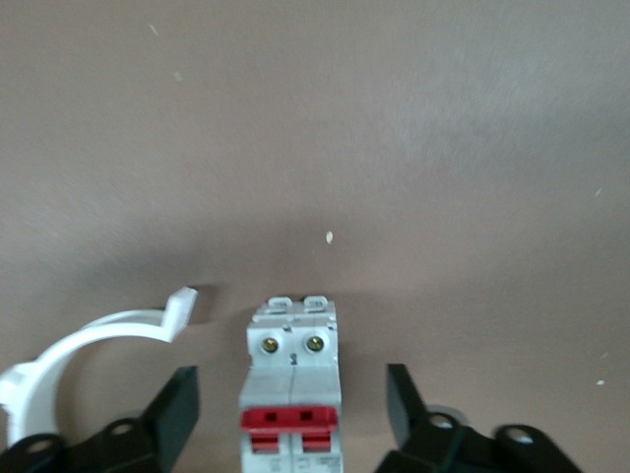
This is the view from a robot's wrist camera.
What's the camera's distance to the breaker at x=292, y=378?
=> ~14.6 cm
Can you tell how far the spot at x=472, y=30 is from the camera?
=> ~17.1 cm
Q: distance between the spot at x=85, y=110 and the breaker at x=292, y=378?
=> ~15.5 cm
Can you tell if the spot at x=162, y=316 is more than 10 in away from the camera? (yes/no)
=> no
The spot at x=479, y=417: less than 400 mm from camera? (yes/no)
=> yes
